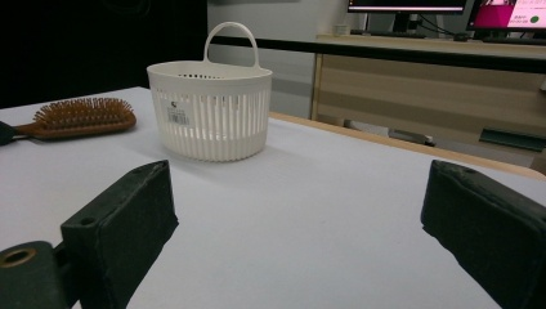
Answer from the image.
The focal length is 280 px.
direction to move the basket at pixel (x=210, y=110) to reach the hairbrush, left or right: left
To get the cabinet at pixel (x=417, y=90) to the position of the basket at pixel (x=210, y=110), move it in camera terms 73.9cm left, 24.5cm down and 97.7cm back.
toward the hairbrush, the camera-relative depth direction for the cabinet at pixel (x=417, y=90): closer
